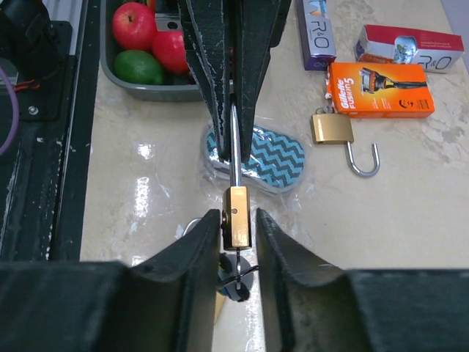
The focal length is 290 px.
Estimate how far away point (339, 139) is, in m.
0.473
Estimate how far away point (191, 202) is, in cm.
43.7
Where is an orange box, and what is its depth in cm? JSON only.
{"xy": [371, 91], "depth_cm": 50.0}
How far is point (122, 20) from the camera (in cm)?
44.9
